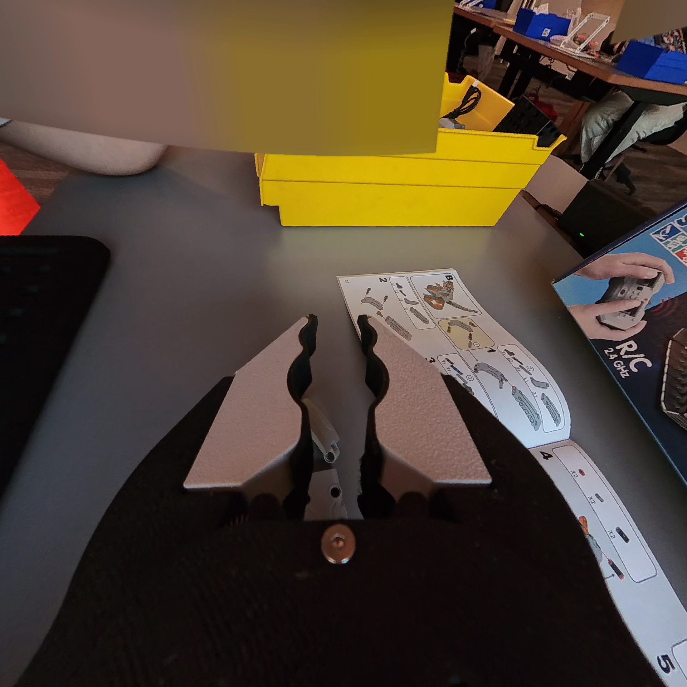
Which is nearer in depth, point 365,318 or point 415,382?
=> point 415,382
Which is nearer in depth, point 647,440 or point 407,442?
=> point 407,442
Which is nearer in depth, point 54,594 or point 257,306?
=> point 54,594
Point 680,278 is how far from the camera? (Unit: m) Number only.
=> 0.192
